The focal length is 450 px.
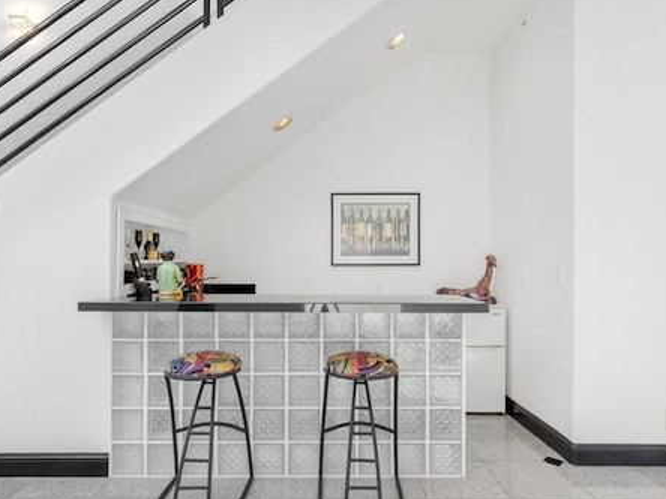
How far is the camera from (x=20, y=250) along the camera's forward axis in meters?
2.54

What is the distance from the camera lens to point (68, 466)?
252cm

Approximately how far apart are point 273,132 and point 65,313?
204 centimetres

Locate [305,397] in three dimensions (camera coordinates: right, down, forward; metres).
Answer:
(-0.17, 0.89, 2.64)

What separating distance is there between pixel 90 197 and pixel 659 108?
352 centimetres

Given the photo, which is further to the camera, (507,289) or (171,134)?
(507,289)

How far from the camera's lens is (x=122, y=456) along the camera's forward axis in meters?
2.55

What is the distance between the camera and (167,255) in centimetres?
264

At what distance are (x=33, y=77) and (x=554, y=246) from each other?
4.23 meters

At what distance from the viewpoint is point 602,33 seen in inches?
115

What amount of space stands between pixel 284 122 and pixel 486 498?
9.54ft

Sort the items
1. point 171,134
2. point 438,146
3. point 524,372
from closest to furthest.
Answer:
point 171,134 → point 524,372 → point 438,146

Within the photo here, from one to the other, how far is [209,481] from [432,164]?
3.46m

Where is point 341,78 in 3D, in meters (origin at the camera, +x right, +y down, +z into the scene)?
(0.06, -1.35, 3.58)

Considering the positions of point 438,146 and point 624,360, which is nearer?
point 624,360

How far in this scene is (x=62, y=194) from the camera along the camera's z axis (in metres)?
2.56

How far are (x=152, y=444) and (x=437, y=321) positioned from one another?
1833 mm

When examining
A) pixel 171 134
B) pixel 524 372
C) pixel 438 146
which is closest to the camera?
pixel 171 134

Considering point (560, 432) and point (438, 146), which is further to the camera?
point (438, 146)

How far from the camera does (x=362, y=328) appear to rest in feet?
8.68

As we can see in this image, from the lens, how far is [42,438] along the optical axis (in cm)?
254

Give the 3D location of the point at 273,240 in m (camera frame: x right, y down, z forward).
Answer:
(-0.60, -0.09, 4.43)

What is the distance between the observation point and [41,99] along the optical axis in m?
3.62
